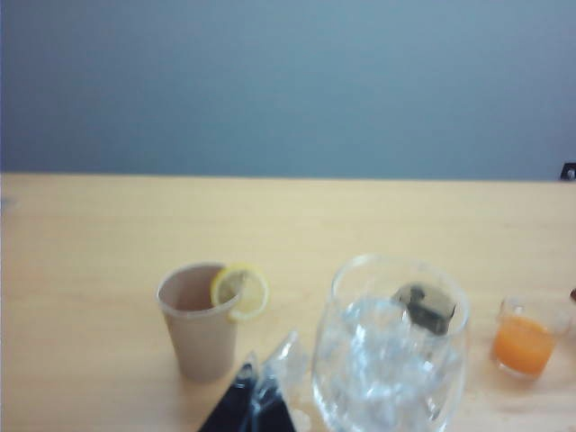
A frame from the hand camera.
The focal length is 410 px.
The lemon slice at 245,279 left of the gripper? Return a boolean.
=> True
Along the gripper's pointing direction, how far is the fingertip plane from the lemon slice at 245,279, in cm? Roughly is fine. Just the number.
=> 22
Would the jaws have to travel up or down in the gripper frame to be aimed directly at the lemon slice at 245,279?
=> down
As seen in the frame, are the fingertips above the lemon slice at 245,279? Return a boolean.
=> False
